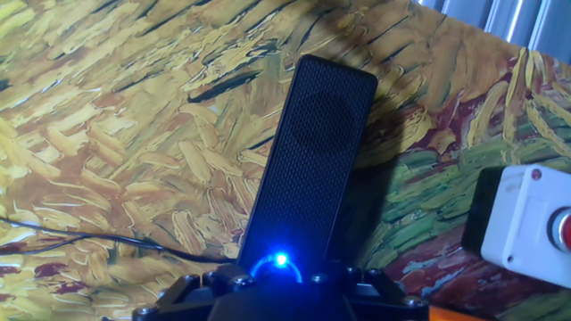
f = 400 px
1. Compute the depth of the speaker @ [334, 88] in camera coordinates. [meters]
approx. 0.278m
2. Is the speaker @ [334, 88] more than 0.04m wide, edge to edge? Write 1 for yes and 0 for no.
1
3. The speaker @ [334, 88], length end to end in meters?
approx. 0.145m
